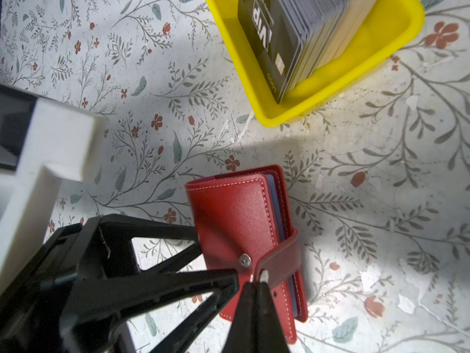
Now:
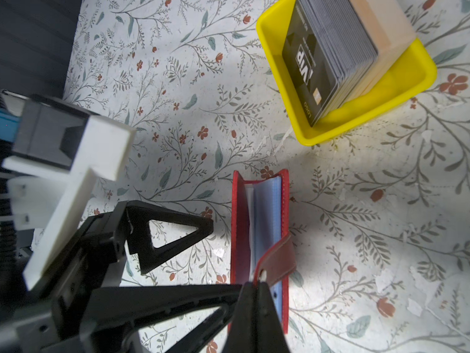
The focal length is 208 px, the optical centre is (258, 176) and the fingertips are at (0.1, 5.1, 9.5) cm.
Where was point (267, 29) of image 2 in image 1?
out of view
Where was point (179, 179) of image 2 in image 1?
[136, 179]
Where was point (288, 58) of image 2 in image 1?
[244, 21]
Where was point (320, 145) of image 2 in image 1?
[290, 125]
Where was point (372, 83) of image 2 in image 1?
[344, 42]
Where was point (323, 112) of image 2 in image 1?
[289, 83]
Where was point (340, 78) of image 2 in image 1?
[303, 35]
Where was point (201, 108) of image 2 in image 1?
[152, 92]
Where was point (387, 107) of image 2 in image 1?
[364, 68]
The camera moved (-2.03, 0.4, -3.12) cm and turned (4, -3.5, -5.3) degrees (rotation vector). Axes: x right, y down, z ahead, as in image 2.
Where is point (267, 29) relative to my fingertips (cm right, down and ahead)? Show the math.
Same point in image 1: out of view, so can't triangulate
Depth by eye ≈ 19.6 cm
Right of the camera ≈ 0.8 cm
Down from the camera ≈ -12.8 cm
From the fingertips = (right, down, depth) - fingertips = (0.8, -12.8, 19.6) - (0.1, 5.1, 9.5) = (0.7, -17.9, 10.1) cm
Is that point where the fingertips would close? no
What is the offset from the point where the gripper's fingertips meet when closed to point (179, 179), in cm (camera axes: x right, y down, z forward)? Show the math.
Same point in image 1: (136, 179)
Lens distortion: small
With the camera's turn undone = (136, 179) rotated by (-4, 3.5, 5.3) degrees = (152, 183)
Parallax in x = 152 - 179 = -27 px
Pixels from centre = 152 - 258 = -106 px
Depth = (focal length * move right - pixels from centre * move ahead) / parallax = (208 * (-2.03) - (-106) * (-3.12)) / (-27) = (-422.24 - 330.72) / (-27) = -752.96 / (-27) = 27.9 cm
Right of the camera = (x - centre x) * depth / focal length = (179 - 258) * 27.9 / 208 = -10.6 cm
Down from the camera = (y - centre y) * depth / focal length = (179 - 176) * 27.9 / 208 = 0.4 cm
From the fingertips = (right, down, depth) - fingertips = (-10.6, 0.4, 27.9) - (0.1, 5.1, 9.5) = (-10.7, -4.7, 18.4) cm
Is that point where the fingertips would close? no
